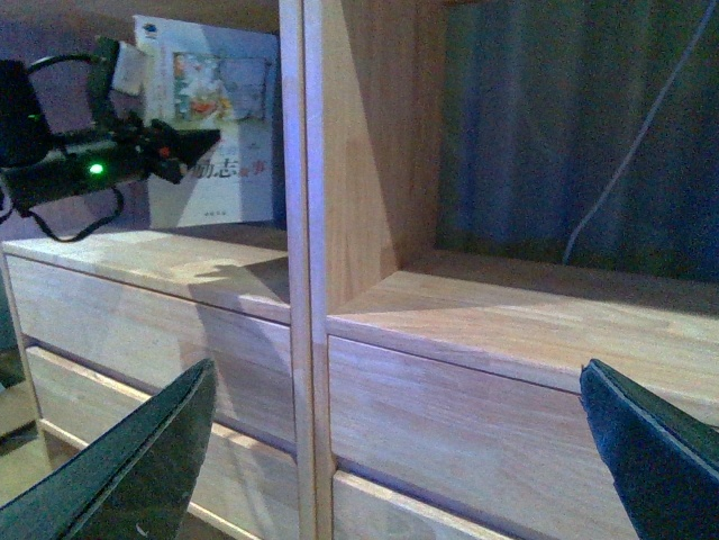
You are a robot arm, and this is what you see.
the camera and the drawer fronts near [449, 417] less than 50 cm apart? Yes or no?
Yes.
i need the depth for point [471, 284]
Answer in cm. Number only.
51.5
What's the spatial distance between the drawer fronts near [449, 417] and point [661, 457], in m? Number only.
0.318
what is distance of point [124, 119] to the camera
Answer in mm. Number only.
409
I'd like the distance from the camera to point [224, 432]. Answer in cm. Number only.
54.7
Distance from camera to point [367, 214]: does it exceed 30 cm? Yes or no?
Yes.
